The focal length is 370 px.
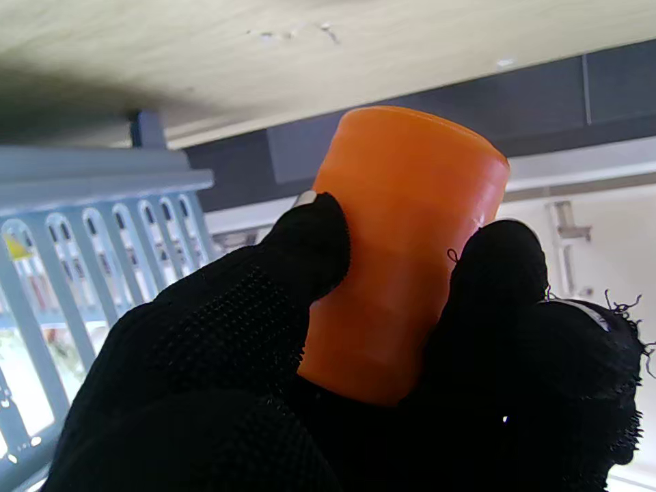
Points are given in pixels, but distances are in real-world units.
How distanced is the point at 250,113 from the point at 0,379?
0.289 metres

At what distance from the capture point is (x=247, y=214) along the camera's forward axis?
1.843ft

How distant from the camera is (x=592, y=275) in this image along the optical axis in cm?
39.6

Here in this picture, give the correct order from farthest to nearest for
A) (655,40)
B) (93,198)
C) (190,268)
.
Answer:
(655,40), (190,268), (93,198)

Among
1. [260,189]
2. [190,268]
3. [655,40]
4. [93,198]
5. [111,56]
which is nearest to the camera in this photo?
[111,56]

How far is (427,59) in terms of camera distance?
28.6 cm

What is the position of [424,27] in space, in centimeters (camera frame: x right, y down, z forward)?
(5.6, -12.6, 21.7)

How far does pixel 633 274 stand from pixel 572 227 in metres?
0.077

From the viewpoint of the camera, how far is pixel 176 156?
1.002ft

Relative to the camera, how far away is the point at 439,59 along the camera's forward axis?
29.6cm

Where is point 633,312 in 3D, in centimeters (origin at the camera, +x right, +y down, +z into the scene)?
(32.2, 7.0, 38.8)

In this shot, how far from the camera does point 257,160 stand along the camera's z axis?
538mm

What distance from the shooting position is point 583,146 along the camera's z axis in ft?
1.270

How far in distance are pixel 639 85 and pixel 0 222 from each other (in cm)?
51.4

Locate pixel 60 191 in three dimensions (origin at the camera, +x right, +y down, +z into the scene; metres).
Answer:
(-0.138, -0.028, 0.194)

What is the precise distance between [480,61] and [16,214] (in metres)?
0.343

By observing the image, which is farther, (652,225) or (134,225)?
(652,225)

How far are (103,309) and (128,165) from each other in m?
0.097

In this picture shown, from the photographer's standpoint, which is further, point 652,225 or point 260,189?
point 260,189

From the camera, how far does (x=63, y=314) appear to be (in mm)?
200

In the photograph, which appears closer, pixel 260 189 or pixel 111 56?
pixel 111 56

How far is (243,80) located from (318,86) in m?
0.074

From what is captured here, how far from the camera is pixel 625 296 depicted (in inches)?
15.29
